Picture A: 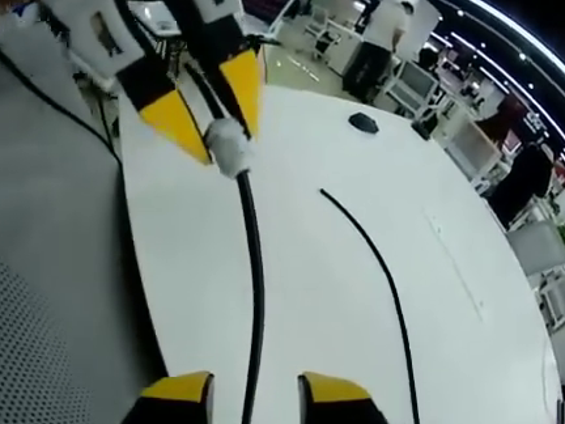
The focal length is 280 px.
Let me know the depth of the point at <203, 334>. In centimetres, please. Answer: Around 23.8 cm.
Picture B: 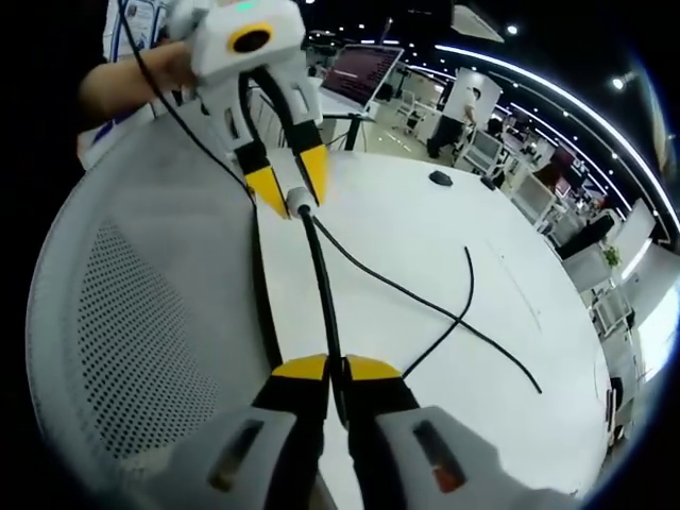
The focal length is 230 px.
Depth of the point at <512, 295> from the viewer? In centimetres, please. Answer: About 40.9 cm.
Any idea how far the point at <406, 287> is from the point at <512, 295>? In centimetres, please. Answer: Roughly 30.6 cm.
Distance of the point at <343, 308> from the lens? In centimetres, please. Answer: Roughly 30.5 cm.
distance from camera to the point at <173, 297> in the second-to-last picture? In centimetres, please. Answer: 25.0 cm, roughly.
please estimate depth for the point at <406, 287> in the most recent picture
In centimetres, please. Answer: The depth is 35.6 cm.
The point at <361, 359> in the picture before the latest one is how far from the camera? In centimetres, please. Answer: It's about 28.4 cm away.
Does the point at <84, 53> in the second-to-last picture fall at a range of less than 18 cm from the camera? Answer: yes
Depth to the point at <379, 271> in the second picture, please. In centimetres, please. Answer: That's 36.5 cm.
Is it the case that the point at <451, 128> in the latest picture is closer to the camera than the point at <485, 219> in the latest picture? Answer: no
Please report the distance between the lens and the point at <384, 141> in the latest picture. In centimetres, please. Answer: The depth is 316.7 cm.
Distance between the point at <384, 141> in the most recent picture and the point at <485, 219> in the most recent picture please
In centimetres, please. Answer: I get 307.5 cm.
